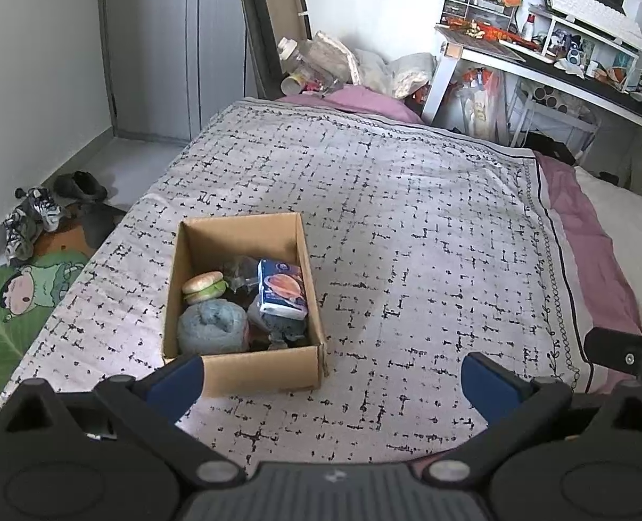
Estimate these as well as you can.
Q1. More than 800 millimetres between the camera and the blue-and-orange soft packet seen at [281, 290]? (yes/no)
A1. no

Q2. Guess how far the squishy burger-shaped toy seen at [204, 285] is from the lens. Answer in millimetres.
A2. Measured from the camera, the squishy burger-shaped toy seen at [204, 285] is 420 millimetres away.

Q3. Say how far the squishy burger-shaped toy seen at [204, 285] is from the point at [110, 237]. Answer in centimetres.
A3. The point at [110, 237] lies at a distance from the squishy burger-shaped toy seen at [204, 285] of about 24.7 centimetres.

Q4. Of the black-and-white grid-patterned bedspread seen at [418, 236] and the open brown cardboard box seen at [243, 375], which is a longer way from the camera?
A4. Ranking the black-and-white grid-patterned bedspread seen at [418, 236] and the open brown cardboard box seen at [243, 375] by depth, the farther comes out as the black-and-white grid-patterned bedspread.

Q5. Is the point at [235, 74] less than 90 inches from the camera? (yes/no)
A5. yes

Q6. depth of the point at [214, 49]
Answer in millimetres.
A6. Along the camera's viewing axis, the point at [214, 49] is 1355 millimetres out.

